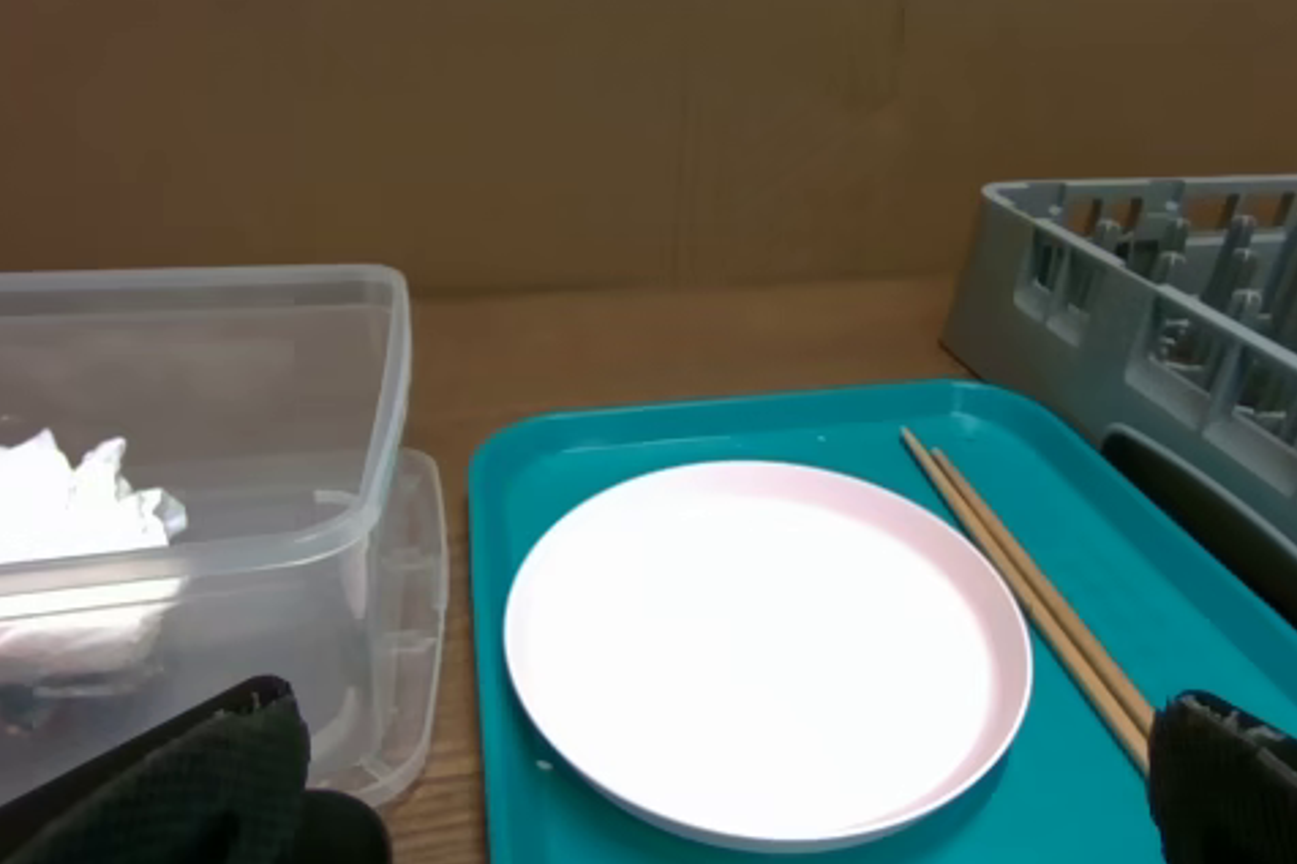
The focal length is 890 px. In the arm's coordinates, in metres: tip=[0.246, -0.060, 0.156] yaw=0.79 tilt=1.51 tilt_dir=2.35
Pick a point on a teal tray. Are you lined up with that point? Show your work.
Teal tray: at (1047, 835)
Spot straight below the gripper: below the picture
Gap right in the picture ~ 0.112 m
Gap up in the picture ~ 0.106 m
Picture right, in the arm's axes = (cos(yaw), sin(yaw)) = (cos(0.79), sin(0.79)) = (0.704, 0.710)
Picture up, in the arm's axes = (-sin(yaw), cos(yaw)) = (-0.710, 0.704)
Move = gap right * picture right + gap up * picture up = 0.112 * (0.704, 0.710) + 0.106 * (-0.710, 0.704) = (0.004, 0.154) m
New position = tip + move = (0.246, -0.060) + (0.004, 0.154) = (0.250, 0.094) m
Length of the move = sqrt(0.004**2 + 0.154**2) = 0.154 m
Lined up (within 0.02 m)? 0.154 >= 0.02, so no
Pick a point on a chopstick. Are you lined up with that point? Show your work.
Chopstick: at (1102, 682)
Spot straight below the gripper: below the picture
Gap right in the picture ~ 0.150 m
Gap up in the picture ~ 0.165 m
Picture right, in the arm's axes = (cos(yaw), sin(yaw)) = (cos(0.79), sin(0.79)) = (0.704, 0.710)
Picture up, in the arm's axes = (-sin(yaw), cos(yaw)) = (-0.710, 0.704)
Move = gap right * picture right + gap up * picture up = 0.150 * (0.704, 0.710) + 0.165 * (-0.710, 0.704) = (-0.012, 0.223) m
New position = tip + move = (0.246, -0.060) + (-0.012, 0.223) = (0.234, 0.163) m
Length of the move = sqrt((-0.012)**2 + 0.223**2) = 0.223 m
Lined up (within 0.02 m)? 0.223 >= 0.02, so no
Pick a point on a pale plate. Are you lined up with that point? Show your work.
Pale plate: at (769, 658)
Spot straight below the gripper: below the picture
Gap right in the picture ~ 0.027 m
Gap up in the picture ~ 0.170 m
Picture right, in the arm's axes = (cos(yaw), sin(yaw)) = (cos(0.79), sin(0.79)) = (0.704, 0.710)
Picture up, in the arm's axes = (-sin(yaw), cos(yaw)) = (-0.710, 0.704)
Move = gap right * picture right + gap up * picture up = 0.027 * (0.704, 0.710) + 0.170 * (-0.710, 0.704) = (-0.102, 0.139) m
New position = tip + move = (0.246, -0.060) + (-0.102, 0.139) = (0.144, 0.079) m
Length of the move = sqrt((-0.102)**2 + 0.139**2) = 0.172 m
Lined up (within 0.02 m)? 0.172 >= 0.02, so no
